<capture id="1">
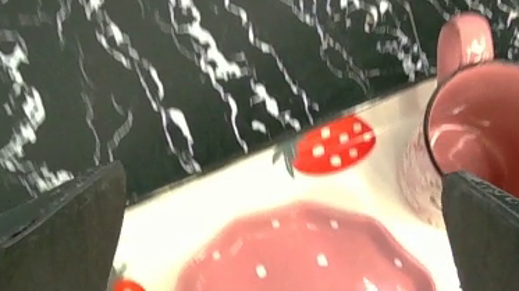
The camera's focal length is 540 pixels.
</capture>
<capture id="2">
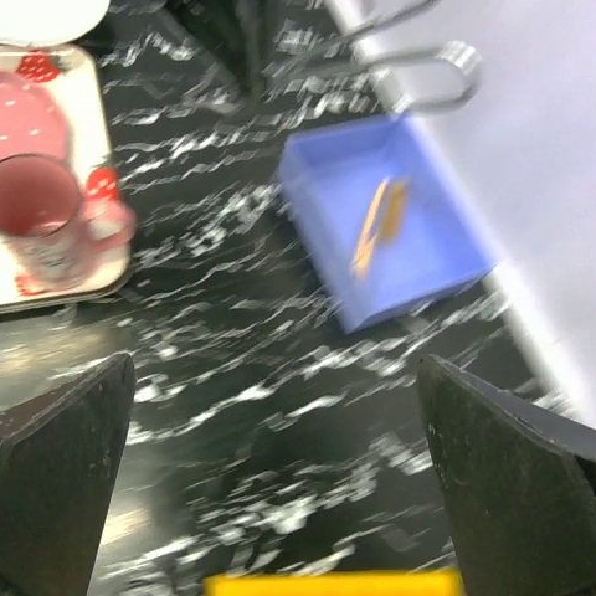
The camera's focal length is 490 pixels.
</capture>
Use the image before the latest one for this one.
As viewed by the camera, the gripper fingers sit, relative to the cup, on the left.
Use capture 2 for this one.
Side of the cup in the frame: left.
